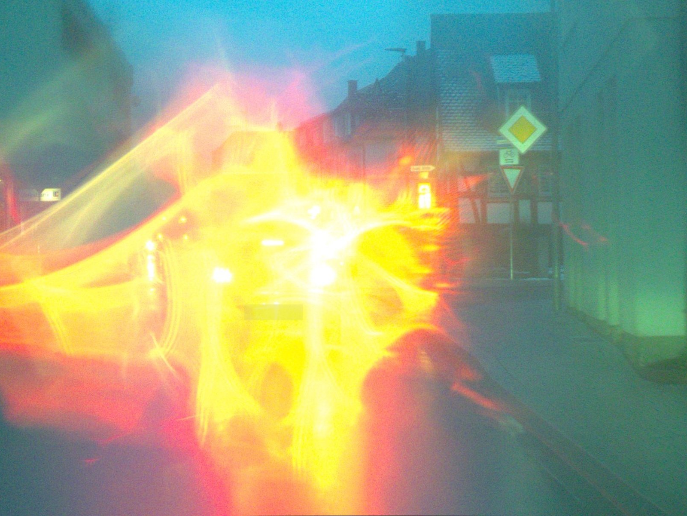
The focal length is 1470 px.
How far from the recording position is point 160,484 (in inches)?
334

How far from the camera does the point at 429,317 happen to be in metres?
24.3

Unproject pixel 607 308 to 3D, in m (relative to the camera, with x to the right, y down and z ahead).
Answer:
(3.17, 0.60, 17.64)

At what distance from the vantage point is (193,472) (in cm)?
891

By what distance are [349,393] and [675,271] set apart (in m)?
5.05

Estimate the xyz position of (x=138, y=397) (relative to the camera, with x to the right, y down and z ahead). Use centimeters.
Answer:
(-176, 119, 1268)

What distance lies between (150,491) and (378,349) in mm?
9469

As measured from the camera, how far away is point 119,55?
69.8 m

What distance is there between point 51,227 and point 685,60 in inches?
1475

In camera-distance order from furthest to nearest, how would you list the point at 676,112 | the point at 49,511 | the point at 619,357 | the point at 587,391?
the point at 619,357, the point at 676,112, the point at 587,391, the point at 49,511

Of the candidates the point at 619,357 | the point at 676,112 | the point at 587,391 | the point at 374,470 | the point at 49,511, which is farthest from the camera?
the point at 619,357

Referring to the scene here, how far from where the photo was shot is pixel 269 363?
57.8 feet

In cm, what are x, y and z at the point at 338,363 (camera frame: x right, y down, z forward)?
(-6, 126, 1761)

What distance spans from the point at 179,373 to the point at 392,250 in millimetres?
28197

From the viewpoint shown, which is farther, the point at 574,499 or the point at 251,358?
the point at 574,499

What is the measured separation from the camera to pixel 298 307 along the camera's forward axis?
57.8 feet

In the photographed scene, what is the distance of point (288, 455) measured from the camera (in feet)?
57.5

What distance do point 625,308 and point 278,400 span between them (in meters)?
4.28

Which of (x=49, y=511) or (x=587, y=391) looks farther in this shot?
(x=587, y=391)

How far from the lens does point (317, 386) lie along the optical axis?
1765 centimetres

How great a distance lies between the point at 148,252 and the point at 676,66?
168 ft

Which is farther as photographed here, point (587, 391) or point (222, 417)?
point (222, 417)

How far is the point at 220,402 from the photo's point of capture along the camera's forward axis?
57.9 ft
